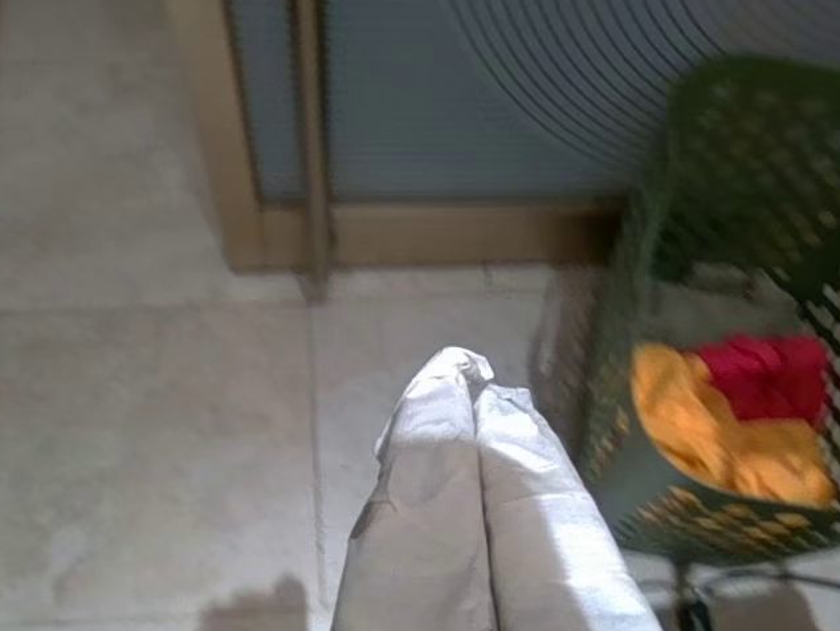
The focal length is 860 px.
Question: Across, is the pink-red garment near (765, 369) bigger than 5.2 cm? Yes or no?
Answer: yes

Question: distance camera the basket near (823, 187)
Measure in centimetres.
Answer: about 85 cm

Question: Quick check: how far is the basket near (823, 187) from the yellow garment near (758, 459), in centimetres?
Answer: about 29 cm

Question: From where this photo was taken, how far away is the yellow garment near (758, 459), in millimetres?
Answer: about 782 mm

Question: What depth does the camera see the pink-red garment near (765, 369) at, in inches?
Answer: about 33 in

